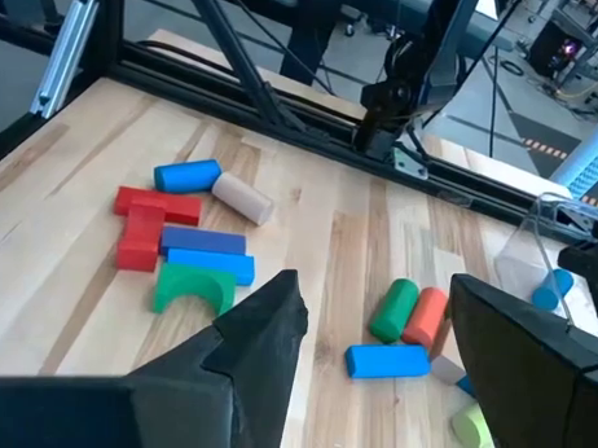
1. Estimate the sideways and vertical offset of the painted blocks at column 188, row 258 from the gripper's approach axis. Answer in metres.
left: 0.145 m, down: 0.105 m
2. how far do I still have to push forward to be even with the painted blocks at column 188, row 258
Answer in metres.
0.228 m
